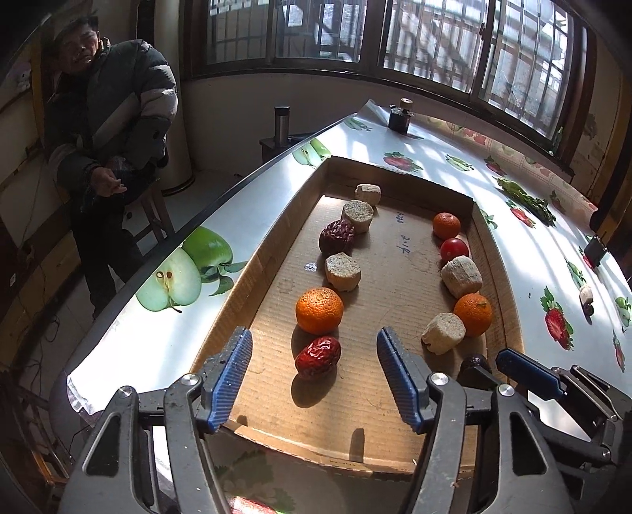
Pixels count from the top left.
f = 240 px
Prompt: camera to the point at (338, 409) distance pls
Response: About 5.1 inches

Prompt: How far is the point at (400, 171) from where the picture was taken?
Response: About 14.5 inches

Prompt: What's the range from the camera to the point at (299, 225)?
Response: About 9.2 inches

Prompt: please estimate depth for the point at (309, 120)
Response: About 49.4 inches

